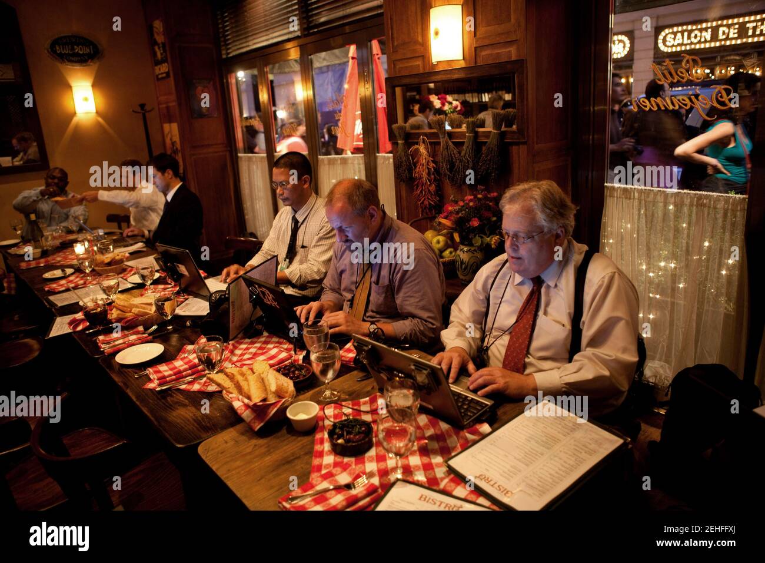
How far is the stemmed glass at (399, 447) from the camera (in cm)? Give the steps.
Edge pixels: (390, 415), (390, 479)
True size ≈ 16.8 cm
Size in pixels = 479 - 415 = 64 px
Focal length ≈ 530 px
Distance = focal length × true size / size in pixels = 530 × 16.8 / 64 = 139.1 cm
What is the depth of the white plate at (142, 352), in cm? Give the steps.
Edge pixels: (115, 360), (164, 347)
True size ≈ 21.7 cm
Size in pixels = √((164 - 115)² + (360 - 347)²) = 51 px
Distance = focal length × true size / size in pixels = 530 × 21.7 / 51 = 225.5 cm
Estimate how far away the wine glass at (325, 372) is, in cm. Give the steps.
Edge pixels: (322, 343), (333, 401)
True size ≈ 19.2 cm
Size in pixels = √((333 - 322)² + (401 - 343)²) = 59 px
Distance = focal length × true size / size in pixels = 530 × 19.2 / 59 = 172.5 cm
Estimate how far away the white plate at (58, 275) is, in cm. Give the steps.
Edge pixels: (42, 278), (74, 270)
True size ≈ 22.8 cm
Size in pixels = √((74 - 42)² + (278 - 270)²) = 33 px
Distance = focal length × true size / size in pixels = 530 × 22.8 / 33 = 366.2 cm
